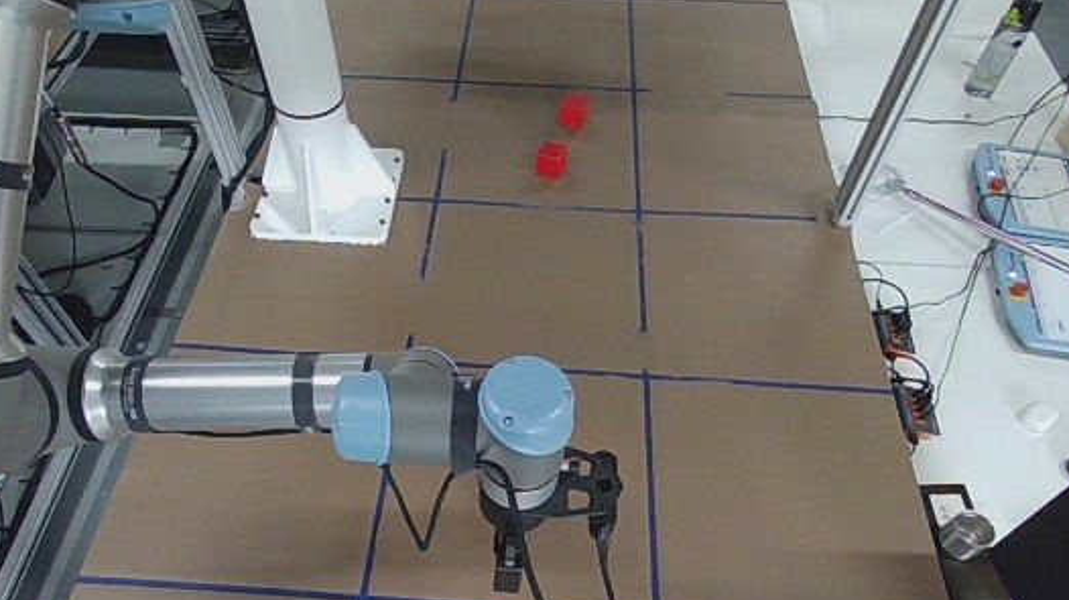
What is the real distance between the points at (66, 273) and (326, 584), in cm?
177.9
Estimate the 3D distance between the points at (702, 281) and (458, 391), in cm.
87.7
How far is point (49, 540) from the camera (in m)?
1.939
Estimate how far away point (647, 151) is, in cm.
157.2
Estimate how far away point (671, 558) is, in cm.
105.7
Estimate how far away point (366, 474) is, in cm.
113.5
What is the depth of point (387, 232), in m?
1.422
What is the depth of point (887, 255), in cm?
155.2
